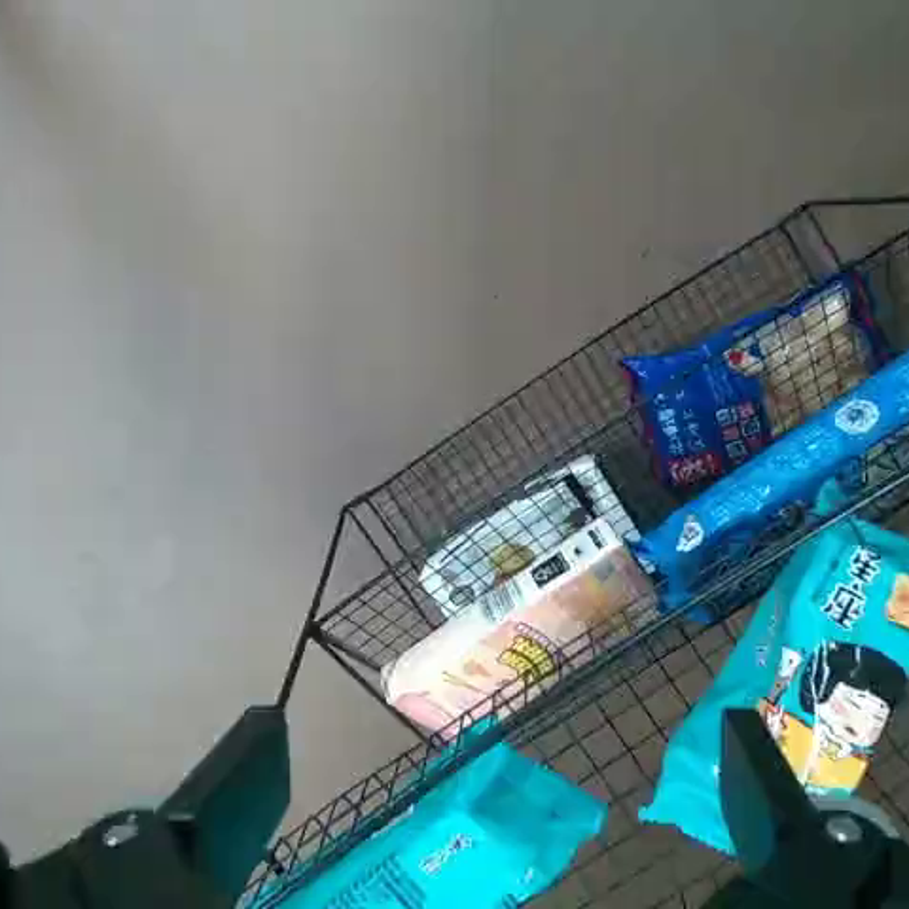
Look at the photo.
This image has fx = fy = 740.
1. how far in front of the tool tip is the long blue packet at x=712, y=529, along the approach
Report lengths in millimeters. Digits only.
228
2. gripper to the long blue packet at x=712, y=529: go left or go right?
right
